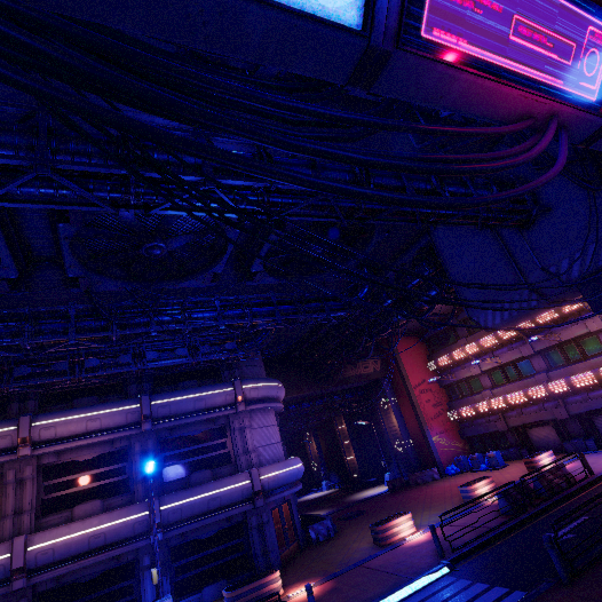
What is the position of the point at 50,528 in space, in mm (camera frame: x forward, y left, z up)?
(15753, 10623, -9590)

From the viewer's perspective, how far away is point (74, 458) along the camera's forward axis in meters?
17.2

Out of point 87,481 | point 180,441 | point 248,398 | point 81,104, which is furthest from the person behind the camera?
point 248,398

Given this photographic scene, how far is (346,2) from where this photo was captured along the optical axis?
3.51 metres

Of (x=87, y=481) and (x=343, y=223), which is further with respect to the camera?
(x=87, y=481)

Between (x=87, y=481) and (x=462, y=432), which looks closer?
(x=87, y=481)

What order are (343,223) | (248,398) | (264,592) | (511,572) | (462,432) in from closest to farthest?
(343,223) → (511,572) → (264,592) → (248,398) → (462,432)

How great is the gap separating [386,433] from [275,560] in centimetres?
2022

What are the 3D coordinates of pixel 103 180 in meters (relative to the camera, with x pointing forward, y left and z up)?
(6.11, 3.39, 2.08)

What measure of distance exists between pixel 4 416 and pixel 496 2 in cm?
2201

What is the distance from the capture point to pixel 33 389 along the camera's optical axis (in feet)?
50.0

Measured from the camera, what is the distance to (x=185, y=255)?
42.7 ft

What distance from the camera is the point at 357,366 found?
35519 mm

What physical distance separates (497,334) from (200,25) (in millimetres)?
31878

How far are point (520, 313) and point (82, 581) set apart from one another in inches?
830

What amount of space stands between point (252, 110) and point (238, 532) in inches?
798

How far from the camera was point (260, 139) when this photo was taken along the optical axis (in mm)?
2533

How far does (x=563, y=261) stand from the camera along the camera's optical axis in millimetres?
11621

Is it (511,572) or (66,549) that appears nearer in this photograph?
(511,572)

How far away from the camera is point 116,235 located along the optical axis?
10.6 meters

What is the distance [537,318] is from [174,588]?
27599 mm

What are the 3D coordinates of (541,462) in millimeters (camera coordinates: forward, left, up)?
(23860, -15107, -10100)

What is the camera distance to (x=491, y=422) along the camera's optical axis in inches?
1246
